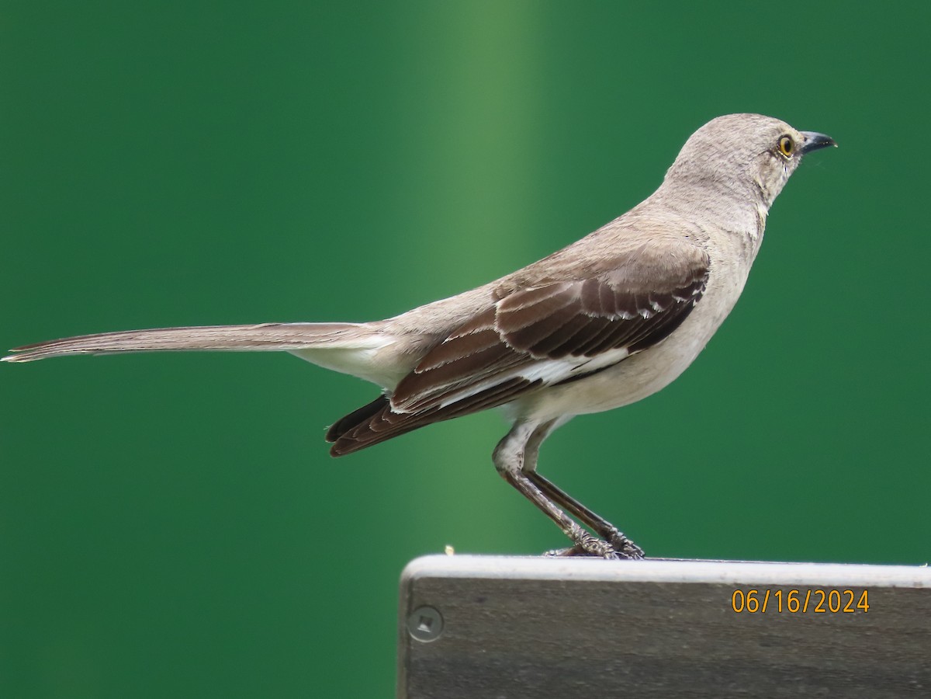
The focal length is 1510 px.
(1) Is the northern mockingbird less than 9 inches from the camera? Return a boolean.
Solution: False
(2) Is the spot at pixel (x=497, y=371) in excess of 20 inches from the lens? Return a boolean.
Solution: False
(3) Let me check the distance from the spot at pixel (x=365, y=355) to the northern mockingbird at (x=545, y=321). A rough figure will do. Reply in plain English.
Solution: Somewhere around 2 inches.
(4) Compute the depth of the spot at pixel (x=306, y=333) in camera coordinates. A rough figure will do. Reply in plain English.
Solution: Looks like 16 inches.
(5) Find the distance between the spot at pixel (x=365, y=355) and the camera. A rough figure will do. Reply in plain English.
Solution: Estimated at 16 inches.
